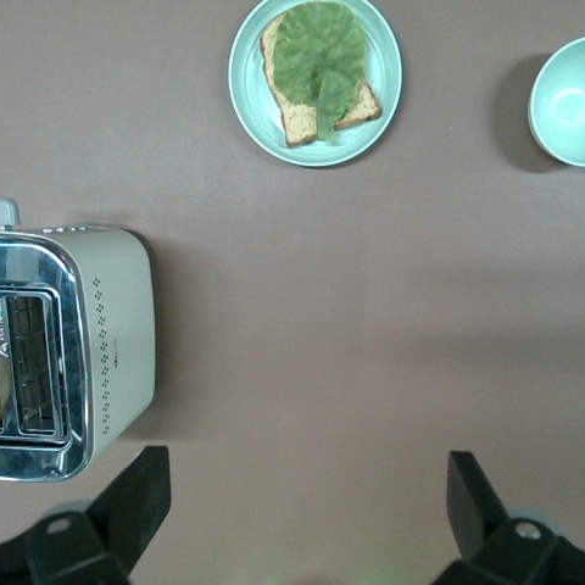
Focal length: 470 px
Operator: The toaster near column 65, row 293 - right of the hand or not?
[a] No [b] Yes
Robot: a
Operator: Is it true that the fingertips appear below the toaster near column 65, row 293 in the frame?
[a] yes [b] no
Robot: a
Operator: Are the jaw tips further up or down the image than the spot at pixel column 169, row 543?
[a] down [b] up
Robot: b
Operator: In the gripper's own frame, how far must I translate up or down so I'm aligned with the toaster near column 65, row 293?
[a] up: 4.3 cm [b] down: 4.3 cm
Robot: a
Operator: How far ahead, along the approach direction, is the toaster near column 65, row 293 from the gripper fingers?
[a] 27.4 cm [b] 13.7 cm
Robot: a
